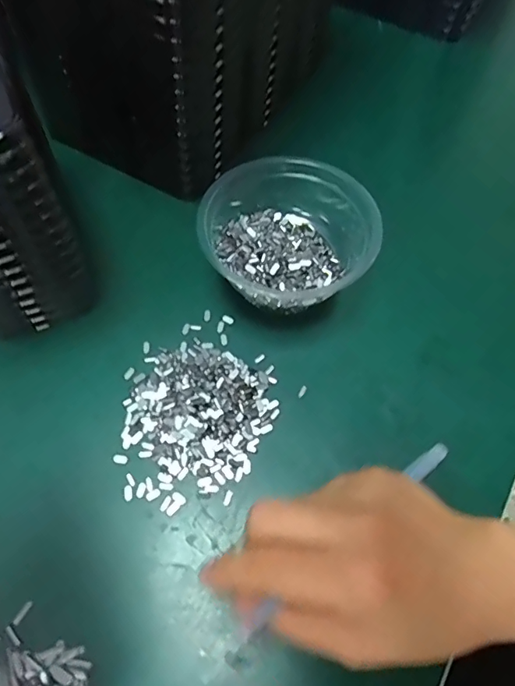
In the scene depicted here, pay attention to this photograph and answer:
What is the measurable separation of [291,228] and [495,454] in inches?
7.73

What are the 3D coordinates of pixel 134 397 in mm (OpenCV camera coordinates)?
(-75, 33, 303)

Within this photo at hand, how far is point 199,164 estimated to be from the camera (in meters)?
0.367

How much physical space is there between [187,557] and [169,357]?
0.118 meters

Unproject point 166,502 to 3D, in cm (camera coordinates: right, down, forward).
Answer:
(-5.1, 8.9, 27.5)

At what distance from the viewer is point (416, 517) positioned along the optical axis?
8.97 inches

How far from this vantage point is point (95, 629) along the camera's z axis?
0.246 m

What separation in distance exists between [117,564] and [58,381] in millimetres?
115

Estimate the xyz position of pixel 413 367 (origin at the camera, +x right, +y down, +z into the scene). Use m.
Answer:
(0.103, 0.016, 0.327)

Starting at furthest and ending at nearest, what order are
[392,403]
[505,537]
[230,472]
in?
[392,403] → [230,472] → [505,537]

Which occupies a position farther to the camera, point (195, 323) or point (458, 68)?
point (458, 68)

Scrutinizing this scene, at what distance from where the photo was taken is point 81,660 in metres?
0.238

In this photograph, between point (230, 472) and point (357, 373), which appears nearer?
point (230, 472)

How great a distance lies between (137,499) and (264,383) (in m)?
0.100

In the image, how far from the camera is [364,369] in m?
0.323

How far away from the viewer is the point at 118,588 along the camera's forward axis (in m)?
0.256

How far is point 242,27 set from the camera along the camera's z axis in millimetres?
313

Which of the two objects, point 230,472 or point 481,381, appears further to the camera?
point 481,381

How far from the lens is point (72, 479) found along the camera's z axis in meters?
0.278

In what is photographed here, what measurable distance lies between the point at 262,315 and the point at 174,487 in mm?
125

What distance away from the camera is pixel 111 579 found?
0.257 metres

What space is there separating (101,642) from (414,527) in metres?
0.163

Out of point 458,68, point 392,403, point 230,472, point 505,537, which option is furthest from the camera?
point 458,68
